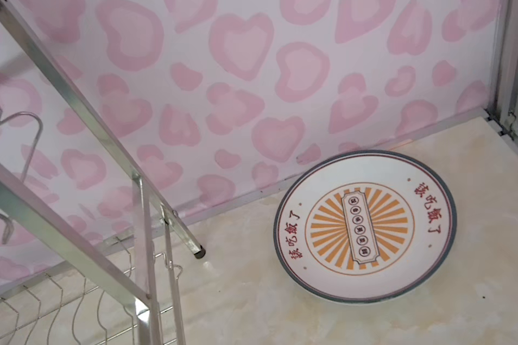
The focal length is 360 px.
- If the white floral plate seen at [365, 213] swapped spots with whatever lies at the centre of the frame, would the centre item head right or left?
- Right.
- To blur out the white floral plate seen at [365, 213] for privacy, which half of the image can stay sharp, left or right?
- Left.
